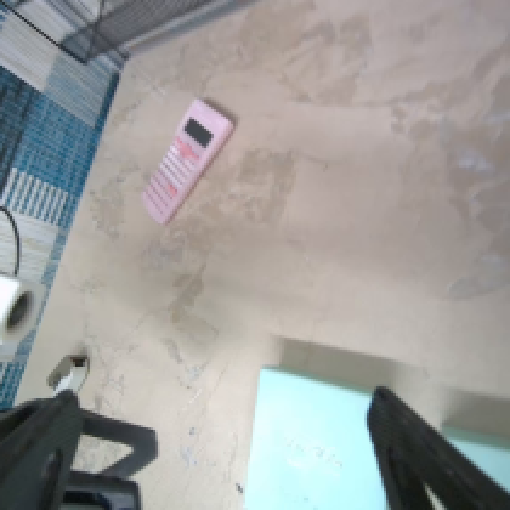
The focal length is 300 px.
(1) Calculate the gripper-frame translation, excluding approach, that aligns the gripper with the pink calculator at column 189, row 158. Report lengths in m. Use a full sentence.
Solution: In the plane perpendicular to the gripper's axis, the tool must move to align with the pink calculator at column 189, row 158 by 0.047 m left and 0.005 m up.
